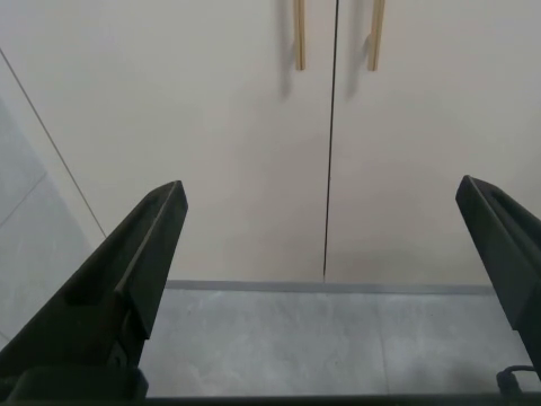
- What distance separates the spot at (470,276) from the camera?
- I'd say 67.1cm.
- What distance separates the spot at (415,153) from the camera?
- I'd say 49.4cm.
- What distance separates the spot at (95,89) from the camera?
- I'd say 46.2cm.
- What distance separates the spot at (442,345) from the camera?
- I'd say 71.2cm.
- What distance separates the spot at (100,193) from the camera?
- I'd say 58.2cm.
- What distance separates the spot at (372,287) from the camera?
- I'd say 79.4cm.
